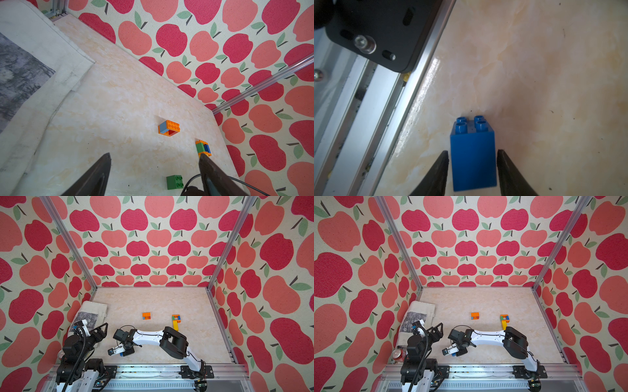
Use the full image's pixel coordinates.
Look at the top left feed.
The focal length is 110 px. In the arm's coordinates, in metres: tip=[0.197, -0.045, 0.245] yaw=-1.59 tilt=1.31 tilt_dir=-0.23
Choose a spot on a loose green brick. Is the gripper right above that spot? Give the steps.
Loose green brick: pixel (175, 182)
Going straight down, the gripper lands at: (85, 188)
Offset right in the image ≈ 0.235 m
Offset up in the image ≈ 0.024 m
Image right, in the arm's axes = (cos(yaw), sin(yaw)) = (cos(-1.59), sin(-1.59)) = (-0.019, -1.000)
Image up, in the arm's axes = (-sin(yaw), cos(yaw)) = (1.000, -0.019)
Move = offset right × image right + offset up × image up = 0.235 × (-0.019, -1.000) + 0.024 × (1.000, -0.019) = (0.020, -0.235) m
Target = tip + move = (0.197, -0.045) + (0.020, -0.235) = (0.217, -0.280) m
Length of the move = √(0.020² + (-0.235)²) = 0.236 m
Lined up (within 0.02 m)? 0.236 ≥ 0.02, so no
